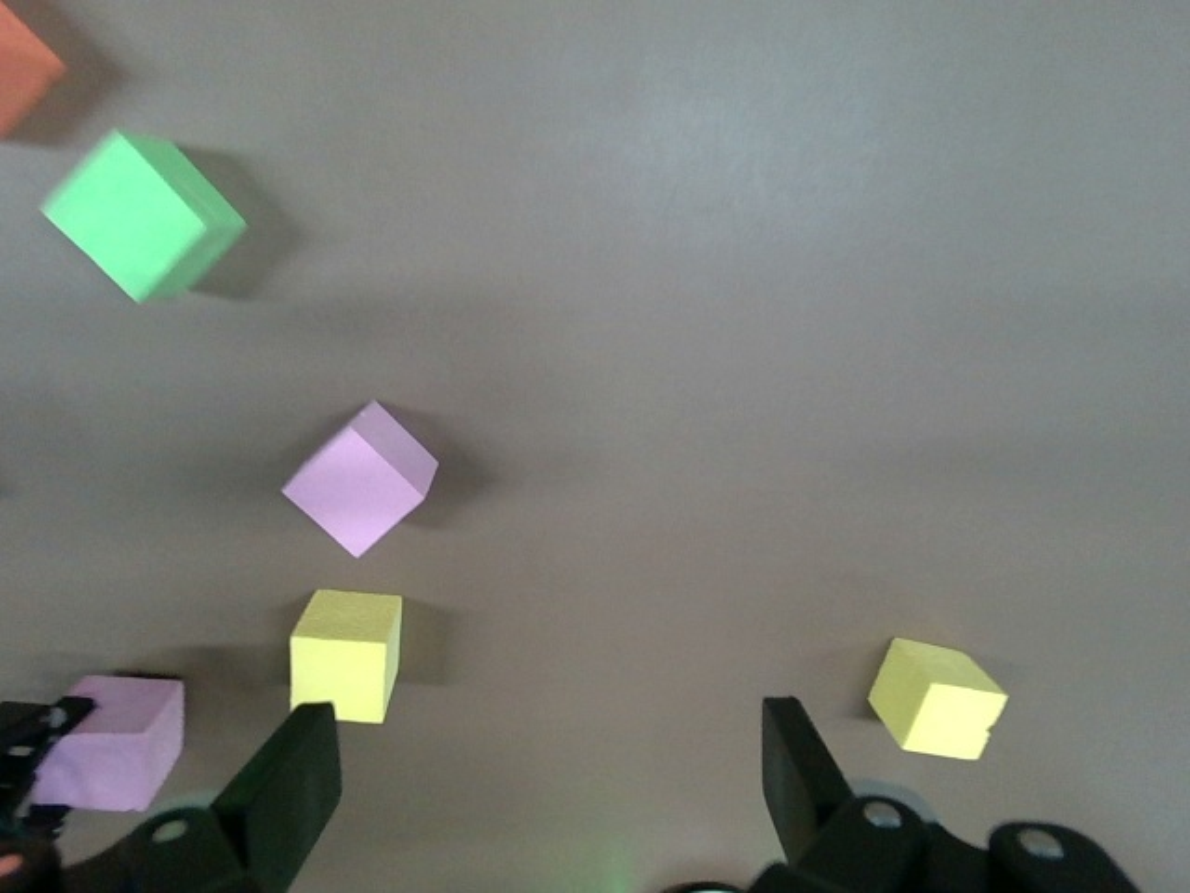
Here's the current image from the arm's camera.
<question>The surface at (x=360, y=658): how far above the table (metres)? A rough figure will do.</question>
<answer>0.06</answer>
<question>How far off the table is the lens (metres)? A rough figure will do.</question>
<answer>0.47</answer>
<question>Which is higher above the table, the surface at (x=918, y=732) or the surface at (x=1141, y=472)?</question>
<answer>surface at (x=918, y=732)</answer>
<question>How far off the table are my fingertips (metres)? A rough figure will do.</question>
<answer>0.33</answer>
